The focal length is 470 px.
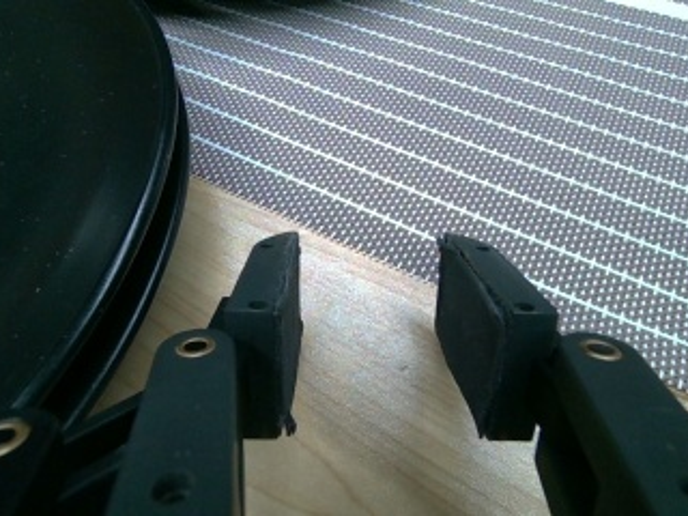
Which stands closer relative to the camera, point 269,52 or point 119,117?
point 119,117

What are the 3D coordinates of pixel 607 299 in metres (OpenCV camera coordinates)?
(0.066, 0.011, 0.118)

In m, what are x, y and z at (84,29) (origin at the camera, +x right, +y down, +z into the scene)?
(-0.074, -0.065, 0.130)

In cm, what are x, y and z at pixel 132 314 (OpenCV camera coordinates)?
(-3.9, 1.0, 8.4)

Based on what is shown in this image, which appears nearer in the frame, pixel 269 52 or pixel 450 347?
pixel 450 347

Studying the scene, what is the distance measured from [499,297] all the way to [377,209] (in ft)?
0.22

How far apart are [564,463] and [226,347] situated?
49 millimetres

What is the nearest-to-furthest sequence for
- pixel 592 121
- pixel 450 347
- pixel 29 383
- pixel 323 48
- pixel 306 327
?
pixel 29 383 < pixel 450 347 < pixel 306 327 < pixel 592 121 < pixel 323 48

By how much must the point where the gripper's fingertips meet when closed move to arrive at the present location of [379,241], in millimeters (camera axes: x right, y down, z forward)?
(4, -11, 16)

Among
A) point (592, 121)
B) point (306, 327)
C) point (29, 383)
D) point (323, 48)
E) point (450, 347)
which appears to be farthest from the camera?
point (323, 48)

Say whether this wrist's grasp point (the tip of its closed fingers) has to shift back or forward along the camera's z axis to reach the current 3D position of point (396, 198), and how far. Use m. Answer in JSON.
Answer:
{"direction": "forward", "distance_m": 0.023}

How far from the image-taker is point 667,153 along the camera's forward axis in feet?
0.47

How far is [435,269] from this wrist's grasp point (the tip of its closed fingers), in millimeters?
21

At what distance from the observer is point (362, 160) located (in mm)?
143

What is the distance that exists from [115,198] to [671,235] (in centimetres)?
14.0

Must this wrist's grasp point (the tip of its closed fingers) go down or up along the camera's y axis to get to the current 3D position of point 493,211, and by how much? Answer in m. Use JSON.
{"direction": "up", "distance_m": 0.020}

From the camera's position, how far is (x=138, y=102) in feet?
0.35

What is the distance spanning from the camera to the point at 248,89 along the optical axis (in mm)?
160

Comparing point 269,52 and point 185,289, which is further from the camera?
point 269,52

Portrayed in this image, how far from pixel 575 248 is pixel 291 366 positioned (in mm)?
87

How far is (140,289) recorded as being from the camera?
0.09 metres

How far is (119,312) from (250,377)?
0.099ft

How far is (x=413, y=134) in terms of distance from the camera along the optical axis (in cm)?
14.9

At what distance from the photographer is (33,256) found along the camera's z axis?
10.1cm

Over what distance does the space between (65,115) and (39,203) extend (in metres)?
0.03

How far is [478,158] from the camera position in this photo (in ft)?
0.47

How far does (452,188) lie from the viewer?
5.41 inches
